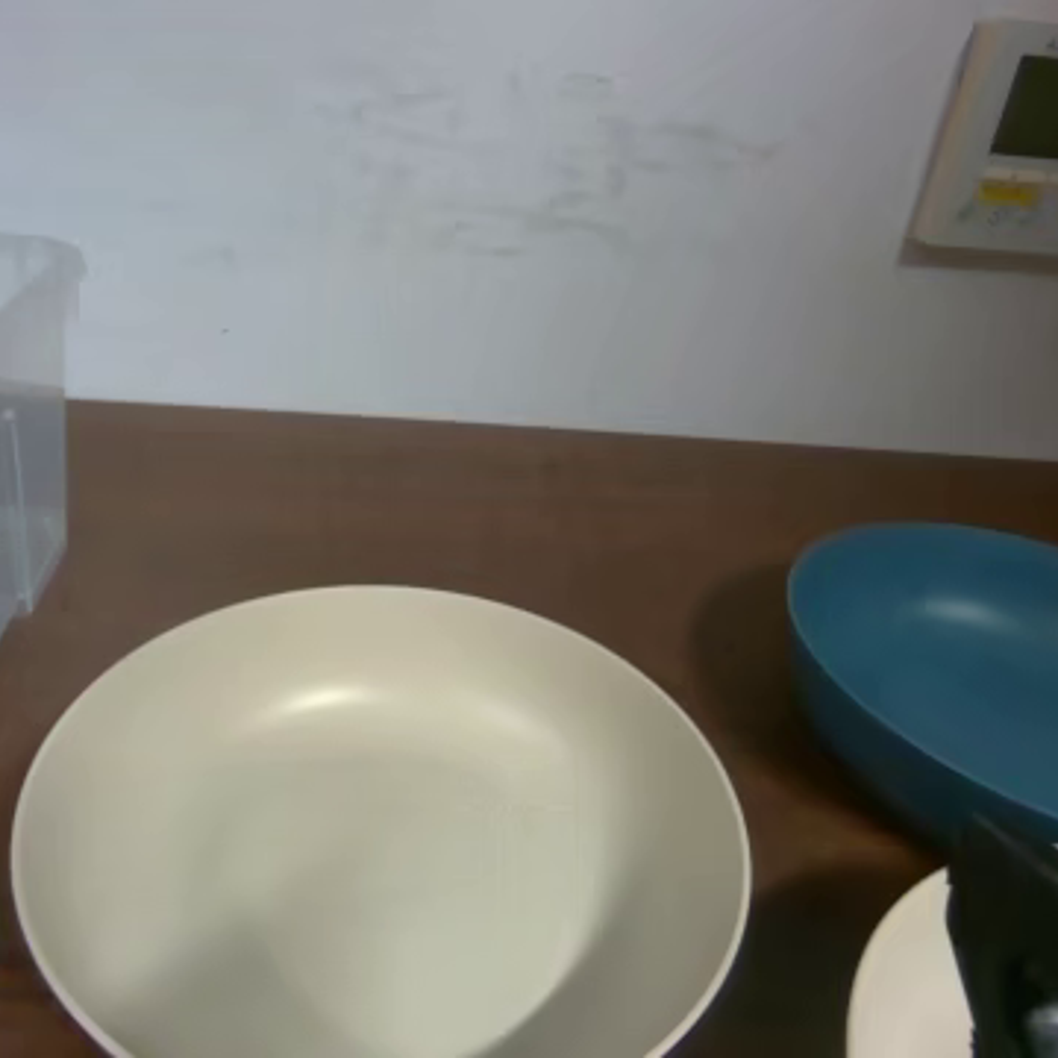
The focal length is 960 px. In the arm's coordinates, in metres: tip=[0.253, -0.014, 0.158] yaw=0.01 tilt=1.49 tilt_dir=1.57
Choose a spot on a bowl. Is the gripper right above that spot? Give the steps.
Bowl: at (1038, 695)
Where the gripper would land: below the picture
Error right in the picture ≈ 0.277 m
Error up in the picture ≈ 0.267 m
Picture right, in the arm's axes = (cos(yaw), sin(yaw)) = (cos(0.01), sin(0.01)) = (1.000, 0.010)
Picture up, in the arm's axes = (-sin(yaw), cos(yaw)) = (-0.010, 1.000)
Move = error right × picture right + error up × picture up = 0.277 × (1.000, 0.010) + 0.267 × (-0.010, 1.000) = (0.274, 0.270) m
Target = tip + move = (0.253, -0.014) + (0.274, 0.270) = (0.527, 0.256) m
Distance to move = √(0.274² + 0.270²) = 0.385 m
Lined up (within 0.02 m)? 0.385 ≥ 0.02, so no
